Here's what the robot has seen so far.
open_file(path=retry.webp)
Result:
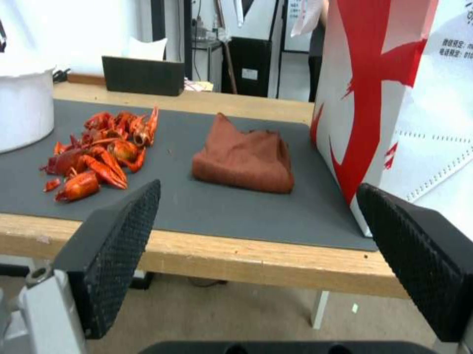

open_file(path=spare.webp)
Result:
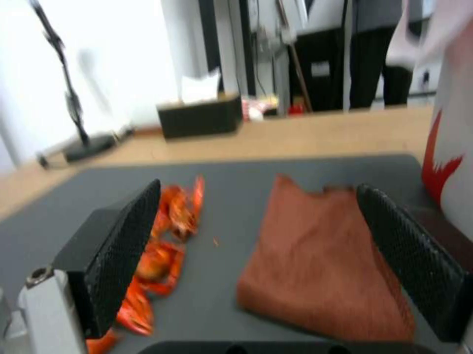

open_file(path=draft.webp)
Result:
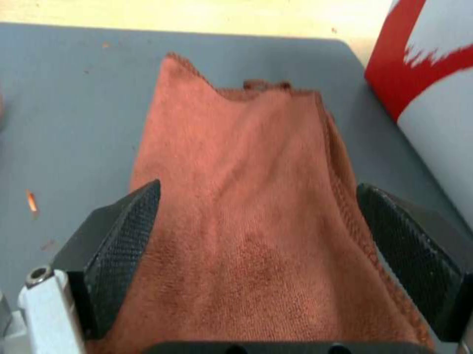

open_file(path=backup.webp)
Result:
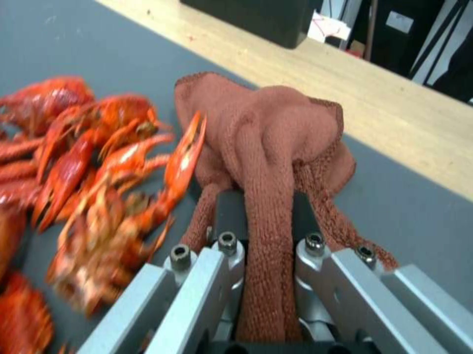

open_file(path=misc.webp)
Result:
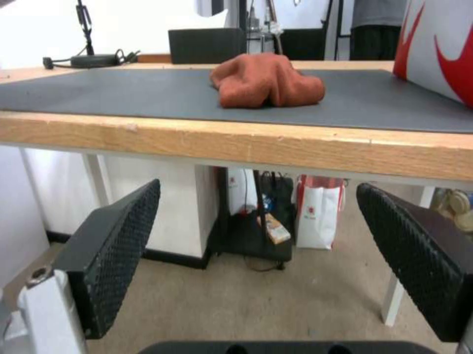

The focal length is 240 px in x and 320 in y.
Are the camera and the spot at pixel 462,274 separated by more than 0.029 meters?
yes
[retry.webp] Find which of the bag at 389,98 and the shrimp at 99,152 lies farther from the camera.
the shrimp
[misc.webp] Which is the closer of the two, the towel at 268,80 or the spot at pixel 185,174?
the towel at 268,80
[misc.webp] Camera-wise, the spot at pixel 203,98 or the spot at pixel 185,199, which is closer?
the spot at pixel 203,98
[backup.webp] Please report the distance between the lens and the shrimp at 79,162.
about 0.138 meters
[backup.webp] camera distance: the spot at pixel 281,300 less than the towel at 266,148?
yes
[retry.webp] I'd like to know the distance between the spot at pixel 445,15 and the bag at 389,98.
about 0.064 meters
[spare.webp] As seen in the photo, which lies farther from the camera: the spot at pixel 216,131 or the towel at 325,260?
the spot at pixel 216,131
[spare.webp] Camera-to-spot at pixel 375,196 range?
about 0.110 meters
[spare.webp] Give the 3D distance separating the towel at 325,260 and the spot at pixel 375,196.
about 0.152 meters
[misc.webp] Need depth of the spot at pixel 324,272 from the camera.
about 1.132 meters
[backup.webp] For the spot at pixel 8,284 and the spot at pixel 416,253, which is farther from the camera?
the spot at pixel 416,253
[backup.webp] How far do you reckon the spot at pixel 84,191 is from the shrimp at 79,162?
about 0.013 meters
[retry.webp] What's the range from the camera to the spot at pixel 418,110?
about 0.240 meters
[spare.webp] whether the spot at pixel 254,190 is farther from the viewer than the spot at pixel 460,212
yes
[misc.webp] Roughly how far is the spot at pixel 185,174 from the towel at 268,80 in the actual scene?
about 0.812 meters
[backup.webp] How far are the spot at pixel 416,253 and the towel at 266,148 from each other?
about 0.130 meters
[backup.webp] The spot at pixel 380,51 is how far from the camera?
about 1.971 meters
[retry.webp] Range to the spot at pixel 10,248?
about 0.251 meters
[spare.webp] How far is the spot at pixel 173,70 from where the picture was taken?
about 0.818 meters
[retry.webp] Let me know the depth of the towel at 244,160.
about 0.375 meters
